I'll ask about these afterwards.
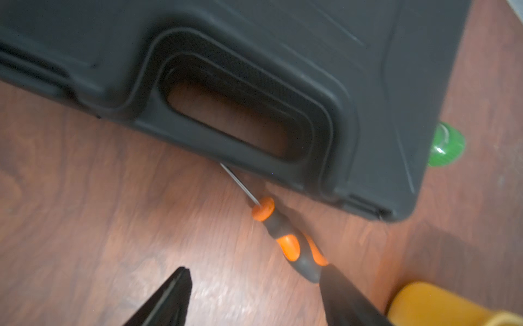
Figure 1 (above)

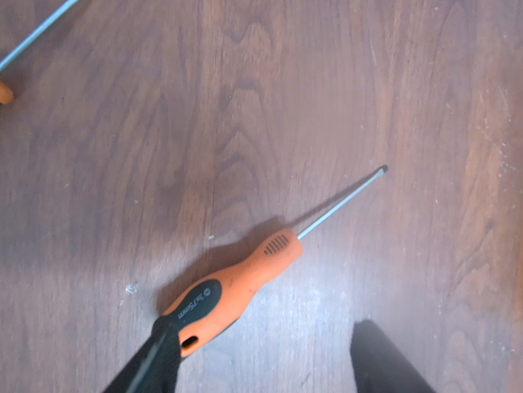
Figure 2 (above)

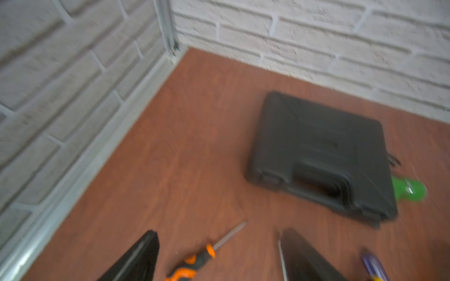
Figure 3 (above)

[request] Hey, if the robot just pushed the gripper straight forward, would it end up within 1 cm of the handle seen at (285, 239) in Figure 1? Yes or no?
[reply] no
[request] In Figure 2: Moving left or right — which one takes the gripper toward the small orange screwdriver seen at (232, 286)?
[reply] left
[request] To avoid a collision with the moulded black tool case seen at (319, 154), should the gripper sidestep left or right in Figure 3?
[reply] left
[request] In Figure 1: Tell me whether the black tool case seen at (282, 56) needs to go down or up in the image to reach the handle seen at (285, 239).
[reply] down
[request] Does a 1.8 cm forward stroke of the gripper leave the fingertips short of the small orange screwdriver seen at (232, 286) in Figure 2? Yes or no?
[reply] yes
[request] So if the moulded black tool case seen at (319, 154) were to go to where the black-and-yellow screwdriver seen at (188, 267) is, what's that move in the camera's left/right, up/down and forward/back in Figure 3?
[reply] left by 21.8 cm, down by 15.2 cm, back by 4.2 cm
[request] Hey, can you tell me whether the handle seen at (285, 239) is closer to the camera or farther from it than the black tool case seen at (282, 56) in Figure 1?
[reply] farther
